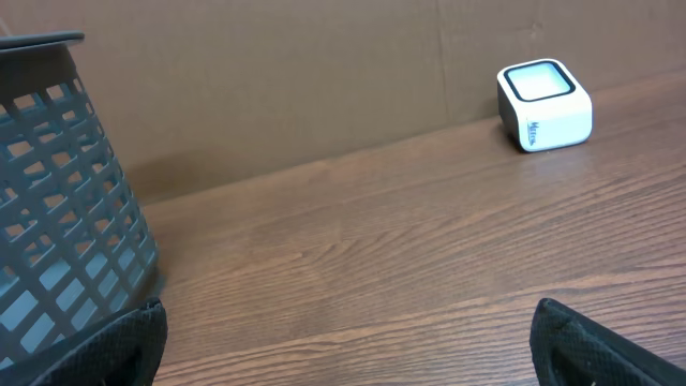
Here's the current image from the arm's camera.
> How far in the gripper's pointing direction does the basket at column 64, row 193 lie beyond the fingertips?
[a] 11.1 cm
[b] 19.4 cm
b
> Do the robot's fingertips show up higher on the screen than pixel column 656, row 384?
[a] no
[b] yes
b
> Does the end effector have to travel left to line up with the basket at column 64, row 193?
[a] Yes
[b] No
a
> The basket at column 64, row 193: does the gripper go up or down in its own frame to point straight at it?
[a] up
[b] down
b
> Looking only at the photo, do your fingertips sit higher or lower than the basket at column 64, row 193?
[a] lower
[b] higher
a
